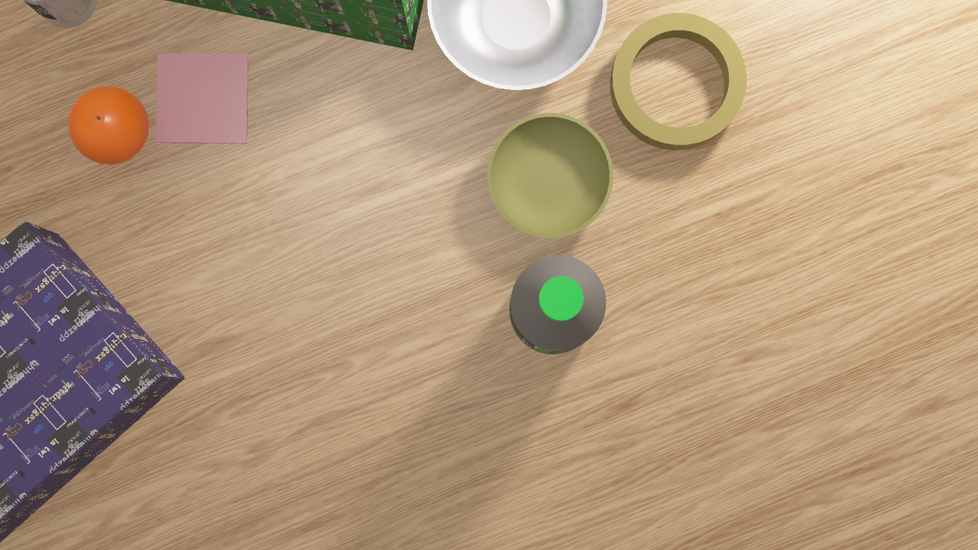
Query: How about the roll of tape, does it exceed 6in across?
Result: No
Query: Range to the bowl at column 550, row 175 (inches)?
Result: 44.2in
Query: Could you tell me whether the bottle at column 557, row 304 would fit into a gap 7in wide?
Result: Yes
Query: Judging from the image, how far is the roll of tape at column 704, row 38 from the tile at column 202, row 98 (inches)?
Result: 15.5in
